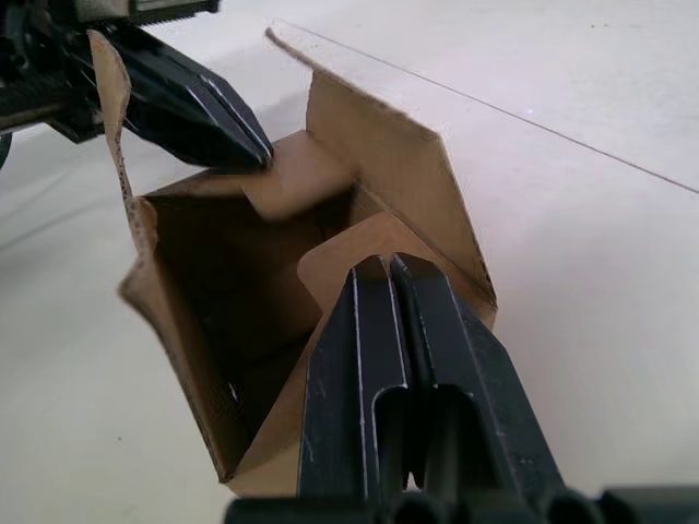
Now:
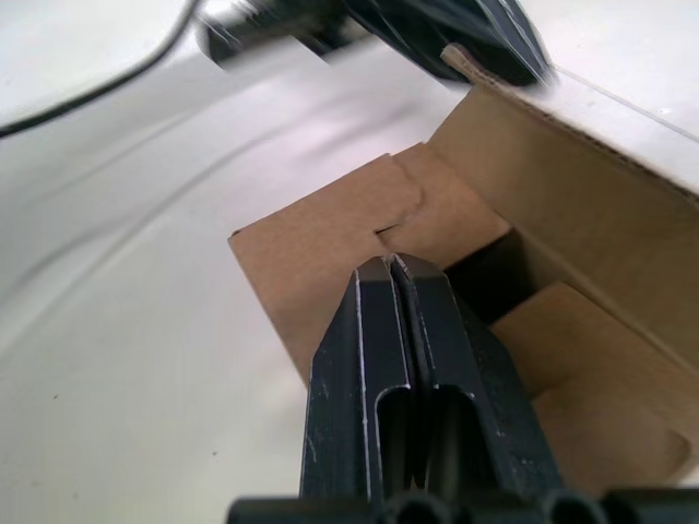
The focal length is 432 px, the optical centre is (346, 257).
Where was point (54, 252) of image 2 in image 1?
out of view
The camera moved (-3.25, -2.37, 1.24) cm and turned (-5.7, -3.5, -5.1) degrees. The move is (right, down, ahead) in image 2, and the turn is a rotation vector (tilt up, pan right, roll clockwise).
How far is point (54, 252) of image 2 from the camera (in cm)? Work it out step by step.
Same point in image 1: out of view, so can't triangulate
Depth by eye ≈ 22.7 cm
